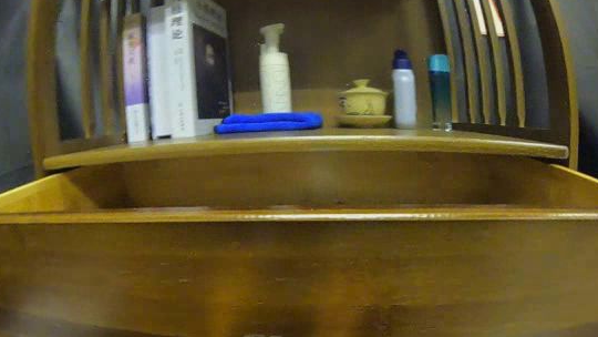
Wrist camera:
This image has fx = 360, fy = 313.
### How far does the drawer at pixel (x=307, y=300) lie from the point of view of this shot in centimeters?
11.5 centimeters

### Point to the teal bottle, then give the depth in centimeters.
(x=439, y=92), 54.1 centimeters

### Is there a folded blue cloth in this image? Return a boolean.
true

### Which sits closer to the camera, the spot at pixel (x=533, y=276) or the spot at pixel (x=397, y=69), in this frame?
the spot at pixel (x=533, y=276)

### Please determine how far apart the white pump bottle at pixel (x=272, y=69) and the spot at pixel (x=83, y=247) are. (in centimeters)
46.7 centimeters

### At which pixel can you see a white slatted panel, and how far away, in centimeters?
This image doesn't seem to have a white slatted panel in it.

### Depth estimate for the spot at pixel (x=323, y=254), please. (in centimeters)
11.1 centimeters

